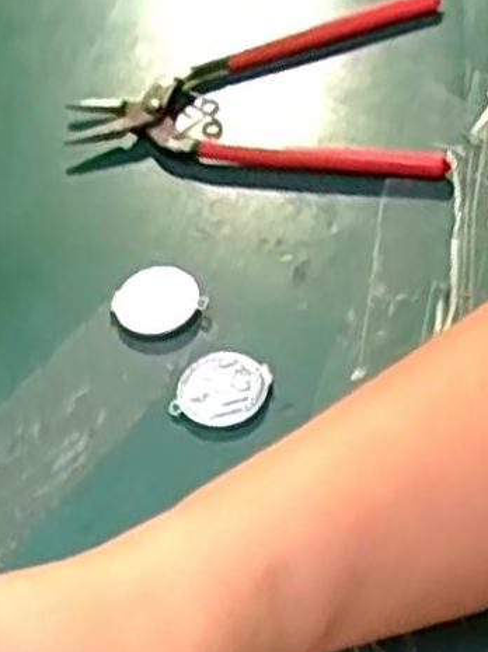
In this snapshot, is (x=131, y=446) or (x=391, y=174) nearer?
(x=131, y=446)

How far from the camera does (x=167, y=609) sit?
0.207m

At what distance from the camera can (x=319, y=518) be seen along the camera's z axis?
0.764 ft

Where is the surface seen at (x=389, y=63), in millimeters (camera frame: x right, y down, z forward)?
(61, -109, 446)

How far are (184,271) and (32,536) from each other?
0.112 metres

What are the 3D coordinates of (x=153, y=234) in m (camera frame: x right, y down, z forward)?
(-0.034, -0.034, 0.401)

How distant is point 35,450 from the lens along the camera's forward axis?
1.136 ft

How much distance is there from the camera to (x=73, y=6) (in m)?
0.519

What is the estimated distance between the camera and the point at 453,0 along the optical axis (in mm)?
474

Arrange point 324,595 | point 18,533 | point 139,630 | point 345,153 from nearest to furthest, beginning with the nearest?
point 139,630 < point 324,595 < point 18,533 < point 345,153

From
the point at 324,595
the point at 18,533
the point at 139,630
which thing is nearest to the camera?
the point at 139,630

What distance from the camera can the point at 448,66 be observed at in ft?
1.479

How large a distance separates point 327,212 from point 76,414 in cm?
12.6

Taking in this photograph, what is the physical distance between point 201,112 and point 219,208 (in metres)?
0.055

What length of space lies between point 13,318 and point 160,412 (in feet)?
0.239

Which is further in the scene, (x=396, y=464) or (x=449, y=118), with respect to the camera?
(x=449, y=118)

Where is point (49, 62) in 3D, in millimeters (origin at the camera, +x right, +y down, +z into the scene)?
(-85, -115, 480)

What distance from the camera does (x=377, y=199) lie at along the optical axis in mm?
405

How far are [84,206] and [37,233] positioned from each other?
2.2cm

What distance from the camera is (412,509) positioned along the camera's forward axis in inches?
9.46

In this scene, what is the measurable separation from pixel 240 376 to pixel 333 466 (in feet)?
0.365

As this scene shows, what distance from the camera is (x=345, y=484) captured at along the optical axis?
0.785 feet
